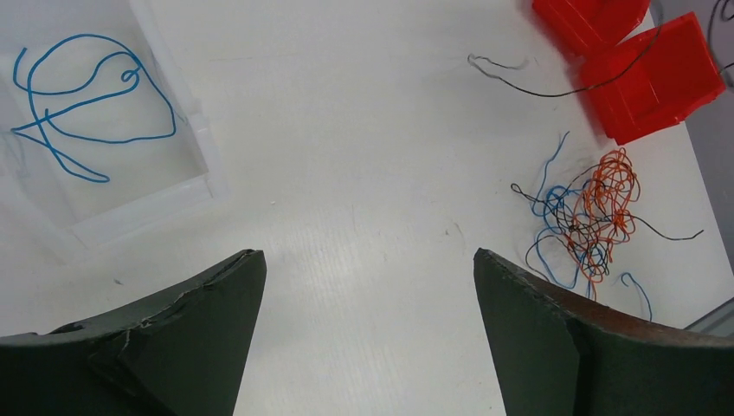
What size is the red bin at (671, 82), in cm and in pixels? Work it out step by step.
True size ≈ 17.4 cm
Edge pixels: (593, 107), (710, 56)
Size in the image = √((710 - 593)² + (107 - 56)²) = 128 px
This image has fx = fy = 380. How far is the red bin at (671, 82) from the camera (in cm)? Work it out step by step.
Distance from the camera = focal length × true size / size in the image = 380 × 17.4 / 128 = 51.7 cm
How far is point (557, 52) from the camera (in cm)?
50.8
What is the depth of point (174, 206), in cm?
27.9
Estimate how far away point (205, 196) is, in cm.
28.8
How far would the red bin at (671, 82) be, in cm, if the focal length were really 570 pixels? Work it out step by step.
Distance from the camera = focal length × true size / size in the image = 570 × 17.4 / 128 = 77.5 cm
